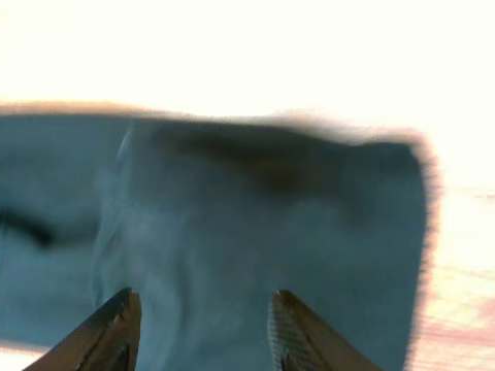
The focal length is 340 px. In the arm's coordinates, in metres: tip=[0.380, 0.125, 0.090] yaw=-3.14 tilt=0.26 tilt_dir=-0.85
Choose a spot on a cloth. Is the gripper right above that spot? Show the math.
Cloth: at (207, 214)
Spot straight below the gripper: (234, 207)
Error right in the picture ≈ -0.015 m
Error up in the picture ≈ -0.006 m
Picture right, in the arm's axes = (cos(yaw), sin(yaw)) = (cos(-3.14), sin(-3.14)) = (-1.000, -0.002)
Picture up, in the arm's axes = (-sin(yaw), cos(yaw)) = (0.002, -1.000)
Move = error right × picture right + error up × picture up = -0.015 × (-1.000, -0.002) + (-0.006) × (0.002, -1.000) = (0.015, 0.006) m
Goal = tip + move = (0.380, 0.125) + (0.015, 0.006) = (0.395, 0.131) m
Length of the move = √(0.015² + 0.006²) = 0.016 m
Lined up (within 0.02 m)? 0.016 < 0.02, so yes
